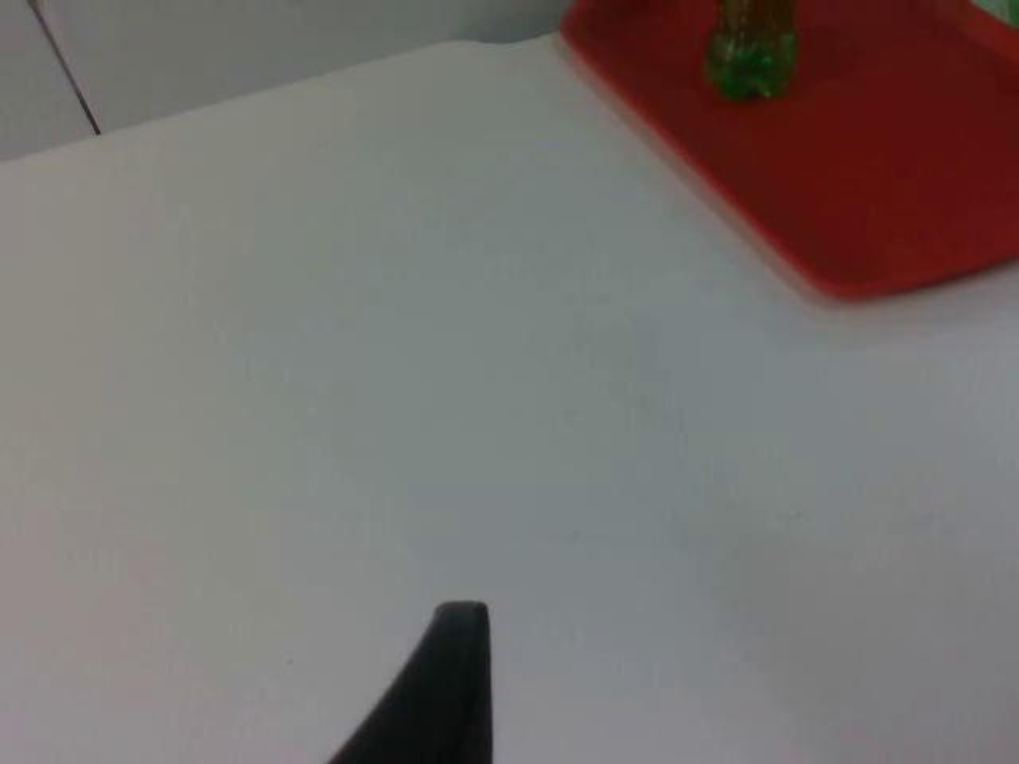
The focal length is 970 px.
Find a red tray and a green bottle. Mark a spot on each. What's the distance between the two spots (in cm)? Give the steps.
Red tray: at (876, 174), depth ~ 59.5 cm
Green bottle: at (752, 43), depth ~ 62.8 cm
Offset in the image plane ~ 11.3 cm
Depth offset = 62.8 - 59.5 = 3.3 cm
Distance = sqrt(offset in the image plane**2 + depth offset**2) = sqrt(11.3**2 + 3.3**2) = 11.8 cm
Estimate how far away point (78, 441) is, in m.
0.52
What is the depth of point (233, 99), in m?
0.72
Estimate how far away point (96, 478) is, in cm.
50.1
